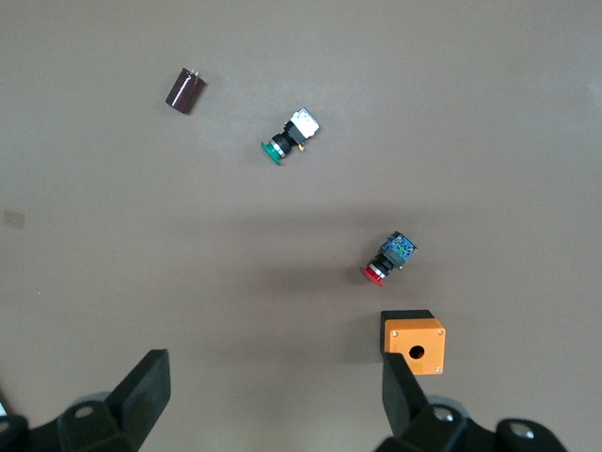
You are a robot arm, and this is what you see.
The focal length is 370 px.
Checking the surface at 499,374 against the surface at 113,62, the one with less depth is the surface at 113,62.
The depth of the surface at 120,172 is 51.6 cm.
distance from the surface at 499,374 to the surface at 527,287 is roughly 15.1 cm
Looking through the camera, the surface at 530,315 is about 56.5 cm away.
